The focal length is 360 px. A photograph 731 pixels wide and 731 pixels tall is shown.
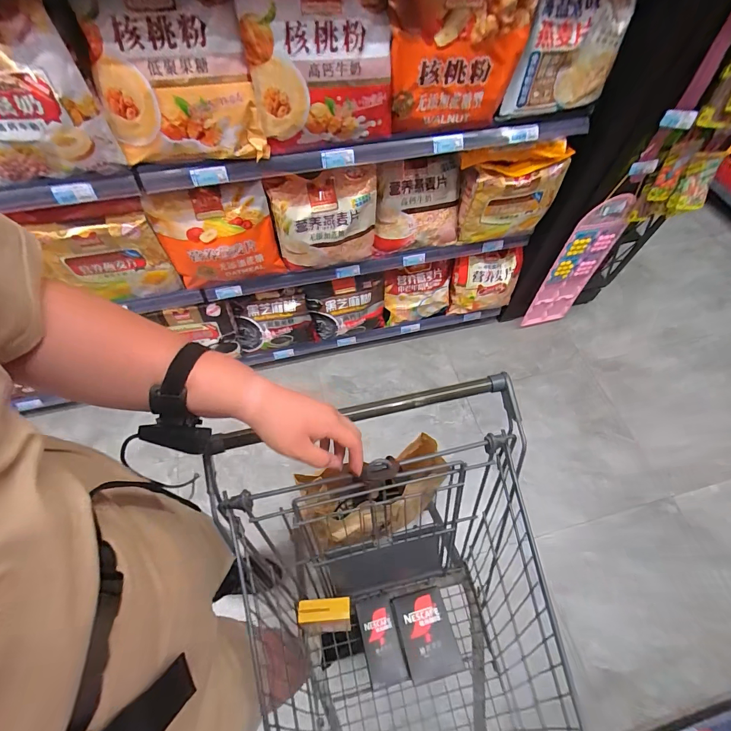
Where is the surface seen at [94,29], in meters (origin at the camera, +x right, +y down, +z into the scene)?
(-0.501, -0.621, 0.661)

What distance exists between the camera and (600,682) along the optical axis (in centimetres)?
107.6

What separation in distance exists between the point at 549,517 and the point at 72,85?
5.781 feet

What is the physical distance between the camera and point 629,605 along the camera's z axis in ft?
3.828

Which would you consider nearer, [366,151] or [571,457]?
[366,151]

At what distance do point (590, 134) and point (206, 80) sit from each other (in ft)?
3.300

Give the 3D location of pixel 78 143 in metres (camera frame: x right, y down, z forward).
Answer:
(-0.612, -0.474, 0.763)

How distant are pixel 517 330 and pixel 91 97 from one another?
161.9cm

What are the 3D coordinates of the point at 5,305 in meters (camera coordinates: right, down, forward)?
(-0.299, -0.050, 0.297)

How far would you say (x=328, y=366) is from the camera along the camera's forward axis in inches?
63.47

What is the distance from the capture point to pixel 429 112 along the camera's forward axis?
2.760 ft

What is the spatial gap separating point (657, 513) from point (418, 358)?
1041 millimetres

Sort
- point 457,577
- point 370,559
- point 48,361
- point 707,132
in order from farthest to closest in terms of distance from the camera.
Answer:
point 707,132 → point 457,577 → point 370,559 → point 48,361

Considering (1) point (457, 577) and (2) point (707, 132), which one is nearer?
(1) point (457, 577)

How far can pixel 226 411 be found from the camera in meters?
0.389

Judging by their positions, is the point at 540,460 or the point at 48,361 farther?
the point at 540,460

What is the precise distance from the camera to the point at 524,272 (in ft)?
4.638

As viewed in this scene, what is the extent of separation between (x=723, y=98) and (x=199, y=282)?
58.32 inches

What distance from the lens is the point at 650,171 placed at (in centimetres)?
106.4

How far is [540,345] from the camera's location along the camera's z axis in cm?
163.3

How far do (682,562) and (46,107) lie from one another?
212.9 cm

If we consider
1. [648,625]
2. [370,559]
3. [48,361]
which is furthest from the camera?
[648,625]

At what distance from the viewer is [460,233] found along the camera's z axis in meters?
1.208
